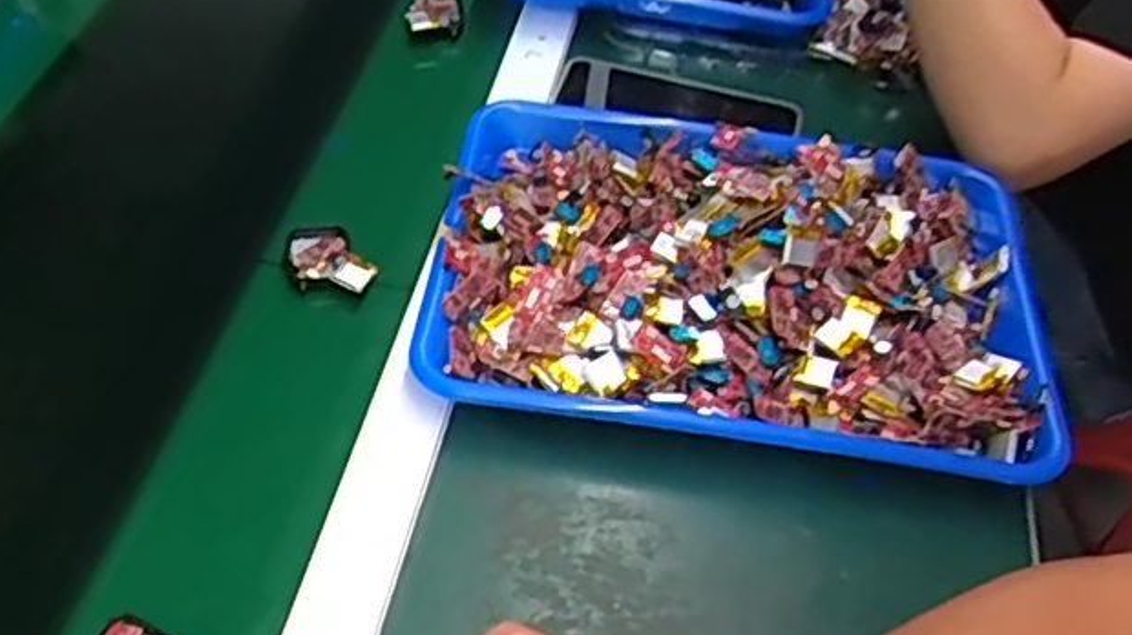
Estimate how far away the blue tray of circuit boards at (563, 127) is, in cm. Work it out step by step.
Edge pixels: (429, 259), (1048, 350)
Physical size ≈ 35.2 cm
Size in pixels = √((1048 - 429)² + (350 - 259)²) = 626 px
Focal length ≈ 1030 px
Distance from the camera = focal length · physical size / size in pixels = 1030 · 35.2 / 626 = 57.9 cm
